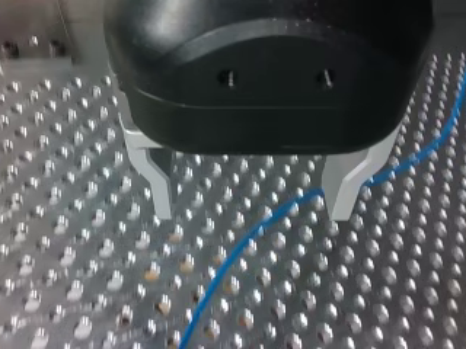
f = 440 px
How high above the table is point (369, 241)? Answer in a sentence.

Relative to the table, the height of point (369, 241) is 0.0 inches.

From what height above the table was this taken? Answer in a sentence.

The camera is 8.8 inches above the table.

